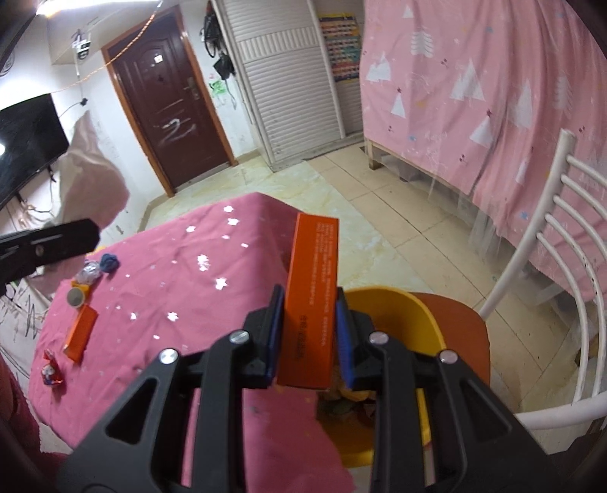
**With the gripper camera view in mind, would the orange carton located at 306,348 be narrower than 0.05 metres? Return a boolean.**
true

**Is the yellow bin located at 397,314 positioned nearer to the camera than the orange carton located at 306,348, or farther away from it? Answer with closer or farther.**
farther

